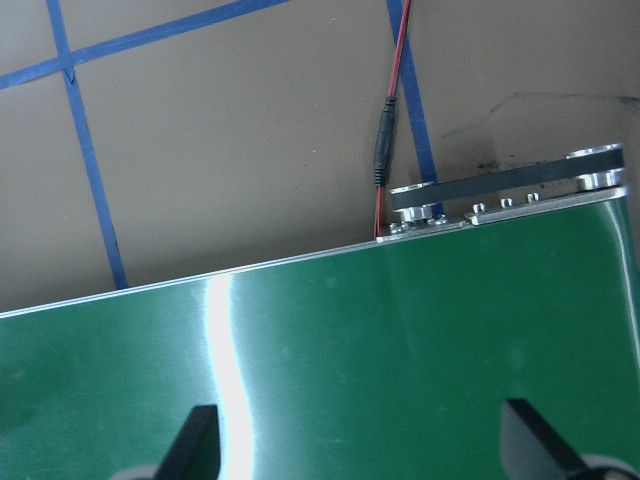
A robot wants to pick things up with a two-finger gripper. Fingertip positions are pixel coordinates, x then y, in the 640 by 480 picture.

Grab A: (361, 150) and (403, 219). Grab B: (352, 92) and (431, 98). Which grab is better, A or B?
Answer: B

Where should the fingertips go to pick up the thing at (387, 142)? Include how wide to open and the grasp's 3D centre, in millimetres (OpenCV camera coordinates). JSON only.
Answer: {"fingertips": [[358, 151], [406, 157]], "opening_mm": 33, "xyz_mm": [40, -57, 313]}

